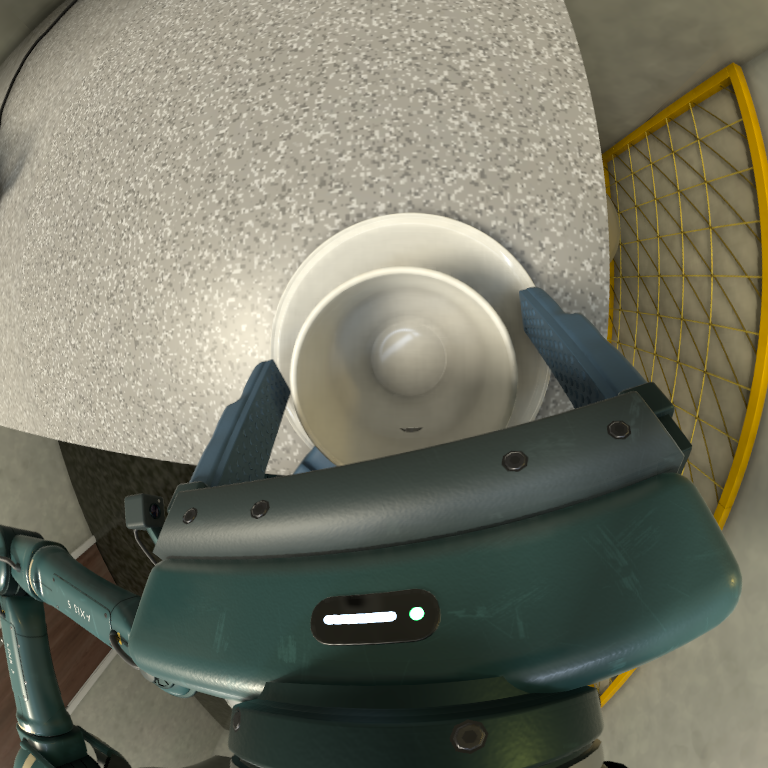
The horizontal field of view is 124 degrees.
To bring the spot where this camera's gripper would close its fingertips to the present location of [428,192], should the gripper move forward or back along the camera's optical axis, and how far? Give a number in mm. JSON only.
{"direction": "forward", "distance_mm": 21}

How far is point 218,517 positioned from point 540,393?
16.1 centimetres

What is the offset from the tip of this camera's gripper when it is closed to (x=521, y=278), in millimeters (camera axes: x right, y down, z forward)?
(62, -34, 9)

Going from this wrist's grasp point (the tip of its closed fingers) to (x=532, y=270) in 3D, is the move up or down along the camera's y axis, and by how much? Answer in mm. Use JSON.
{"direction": "up", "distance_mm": 45}

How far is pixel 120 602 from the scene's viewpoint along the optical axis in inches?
7.32

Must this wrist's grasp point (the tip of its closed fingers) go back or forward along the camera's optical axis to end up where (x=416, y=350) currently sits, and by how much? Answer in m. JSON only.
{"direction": "forward", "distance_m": 0.031}

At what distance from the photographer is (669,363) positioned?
685 mm

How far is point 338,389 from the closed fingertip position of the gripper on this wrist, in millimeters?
40

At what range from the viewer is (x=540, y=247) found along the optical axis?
17.3 cm

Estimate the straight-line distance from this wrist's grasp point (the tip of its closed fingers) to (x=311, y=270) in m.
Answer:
0.062

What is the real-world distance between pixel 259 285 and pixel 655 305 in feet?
3.103

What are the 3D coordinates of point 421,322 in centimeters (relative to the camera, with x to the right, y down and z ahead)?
(1.9, -3.1, 17.8)

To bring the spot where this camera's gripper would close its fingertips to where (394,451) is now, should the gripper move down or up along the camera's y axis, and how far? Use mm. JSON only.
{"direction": "down", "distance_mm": 49}

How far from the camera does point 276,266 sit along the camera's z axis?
192mm

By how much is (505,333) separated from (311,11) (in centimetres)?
25.6

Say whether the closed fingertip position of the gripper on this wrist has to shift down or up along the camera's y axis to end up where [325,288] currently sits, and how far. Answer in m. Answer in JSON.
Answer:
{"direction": "up", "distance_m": 0.032}

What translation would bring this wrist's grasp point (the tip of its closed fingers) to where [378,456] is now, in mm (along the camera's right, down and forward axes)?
(-8, 50, 6)

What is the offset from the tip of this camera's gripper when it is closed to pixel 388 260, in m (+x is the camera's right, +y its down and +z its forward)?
(-0.003, -0.045, 0.021)

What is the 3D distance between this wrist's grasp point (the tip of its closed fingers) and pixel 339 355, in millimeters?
34

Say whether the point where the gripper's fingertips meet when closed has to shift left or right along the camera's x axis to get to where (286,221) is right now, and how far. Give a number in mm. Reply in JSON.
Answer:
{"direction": "left", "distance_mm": 62}
